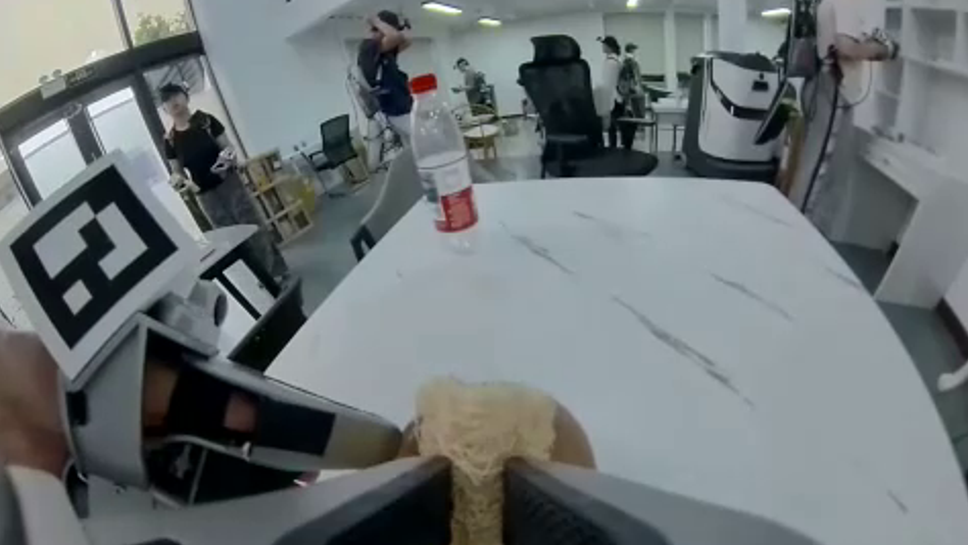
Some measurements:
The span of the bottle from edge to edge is 6.1 centimeters.
